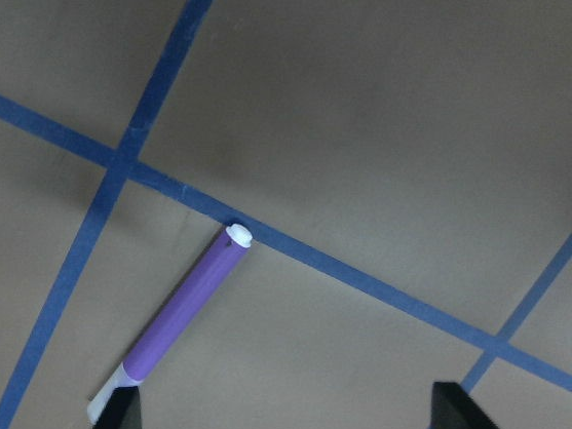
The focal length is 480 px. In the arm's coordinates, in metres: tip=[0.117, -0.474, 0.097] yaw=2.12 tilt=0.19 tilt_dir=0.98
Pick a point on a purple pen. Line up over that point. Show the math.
Purple pen: pixel (230, 244)
Spot straight below the gripper: (255, 280)
Gap right in the picture ~ -0.013 m
Gap up in the picture ~ 0.025 m
Picture right, in the arm's axes = (cos(yaw), sin(yaw)) = (cos(2.12), sin(2.12)) = (-0.522, 0.853)
Picture up, in the arm's axes = (-sin(yaw), cos(yaw)) = (-0.853, -0.522)
Move = gap right * picture right + gap up * picture up = -0.013 * (-0.522, 0.853) + 0.025 * (-0.853, -0.522) = (-0.015, -0.024) m
Goal = tip + move = (0.117, -0.474) + (-0.015, -0.024) = (0.102, -0.498) m
Length of the move = sqrt((-0.015)**2 + (-0.024)**2) = 0.028 m
Lined up before the move (within 0.02 m)? 0.028 >= 0.02, so no
